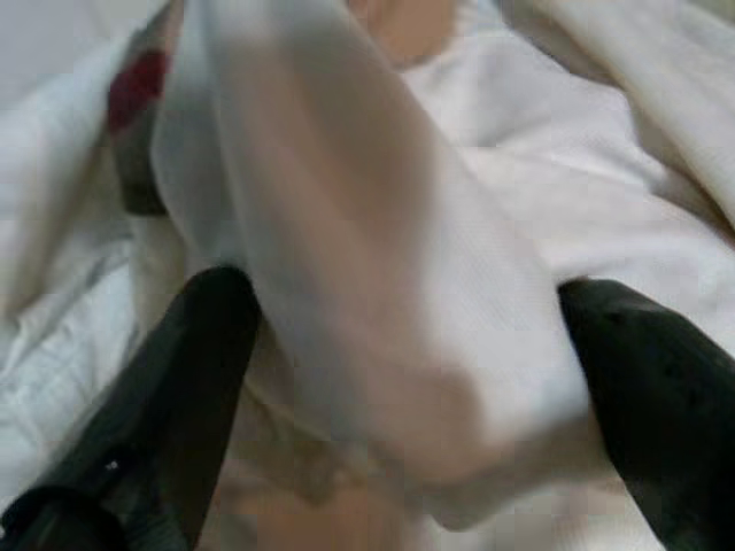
Q1. What distance is the pale clothes at column 379, row 265 from the camera at?
A1. 76 mm

Q2. The spot at pixel column 155, row 266 vs the spot at pixel column 453, row 154: how much deeper into the scene is the first?
A2. 42 mm

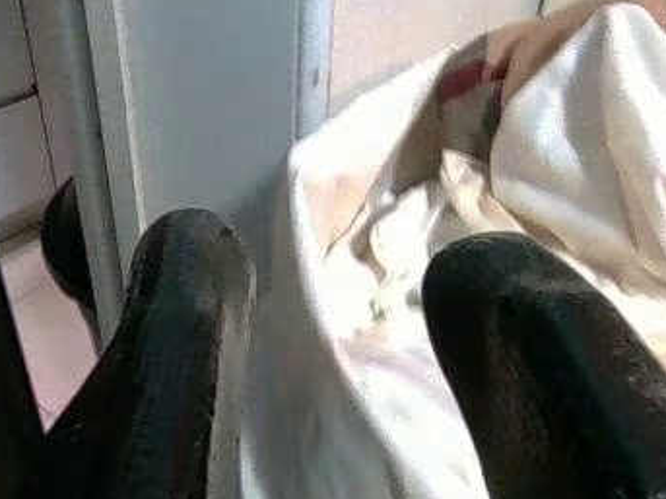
Q3. What distance is the spot at pixel column 354, row 379 from the camera at?
A3. 229 mm

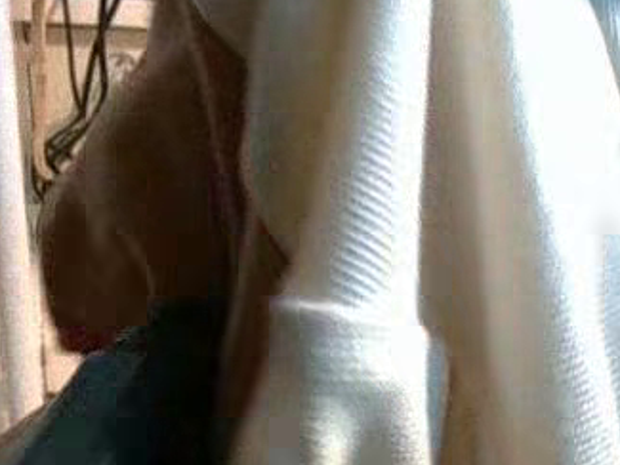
Q4. What distance is the spot at pixel column 144, row 208 from the camera at?
A4. 99 mm

